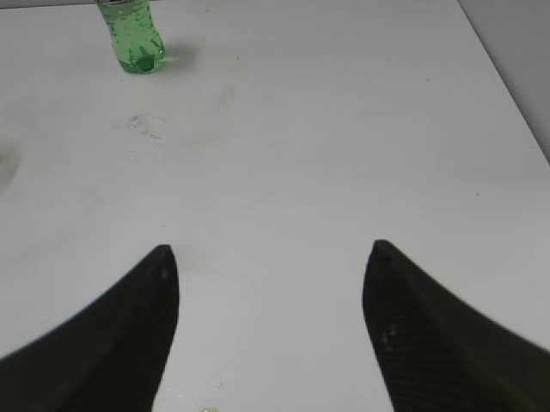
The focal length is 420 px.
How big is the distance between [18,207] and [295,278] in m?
0.28

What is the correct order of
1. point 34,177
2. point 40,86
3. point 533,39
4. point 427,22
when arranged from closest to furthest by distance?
point 34,177
point 533,39
point 40,86
point 427,22

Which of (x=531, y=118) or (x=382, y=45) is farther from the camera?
(x=382, y=45)

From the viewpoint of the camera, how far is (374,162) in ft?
1.43

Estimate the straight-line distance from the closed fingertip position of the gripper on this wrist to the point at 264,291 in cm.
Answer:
24.1

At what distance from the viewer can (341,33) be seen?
22.51 inches

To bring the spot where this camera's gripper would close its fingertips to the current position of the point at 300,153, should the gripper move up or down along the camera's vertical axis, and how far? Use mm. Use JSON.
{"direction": "up", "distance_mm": 65}

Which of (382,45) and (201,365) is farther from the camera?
(382,45)

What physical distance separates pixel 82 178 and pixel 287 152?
0.21 meters

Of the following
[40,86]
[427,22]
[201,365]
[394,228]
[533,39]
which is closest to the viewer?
[201,365]

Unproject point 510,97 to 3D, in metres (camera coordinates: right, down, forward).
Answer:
(0.268, -0.107, 0.488)

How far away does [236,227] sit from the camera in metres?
0.39

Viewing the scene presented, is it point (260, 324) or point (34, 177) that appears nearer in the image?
point (260, 324)

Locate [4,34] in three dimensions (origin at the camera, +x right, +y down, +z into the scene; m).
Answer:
(-0.378, -0.216, 0.589)

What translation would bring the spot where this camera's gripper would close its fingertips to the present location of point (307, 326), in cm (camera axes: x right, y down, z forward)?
(2.5, 8.3, 21.6)

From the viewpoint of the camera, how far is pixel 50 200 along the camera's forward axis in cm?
41.6

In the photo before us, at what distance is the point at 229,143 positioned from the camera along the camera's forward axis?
1.497 feet

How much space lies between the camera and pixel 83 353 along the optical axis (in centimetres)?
6.8

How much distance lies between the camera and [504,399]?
0.06m

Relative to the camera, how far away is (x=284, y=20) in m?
0.59

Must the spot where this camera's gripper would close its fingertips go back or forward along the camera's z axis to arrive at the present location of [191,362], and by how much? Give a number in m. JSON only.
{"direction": "forward", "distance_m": 0.201}

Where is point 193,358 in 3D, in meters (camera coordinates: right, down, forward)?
(-0.064, 0.129, 0.325)

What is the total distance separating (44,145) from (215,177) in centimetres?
19.5

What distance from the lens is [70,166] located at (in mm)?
442

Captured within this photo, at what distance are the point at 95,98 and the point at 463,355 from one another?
20.41 inches

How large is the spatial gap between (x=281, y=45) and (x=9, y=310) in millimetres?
425

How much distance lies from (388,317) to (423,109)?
1.375ft
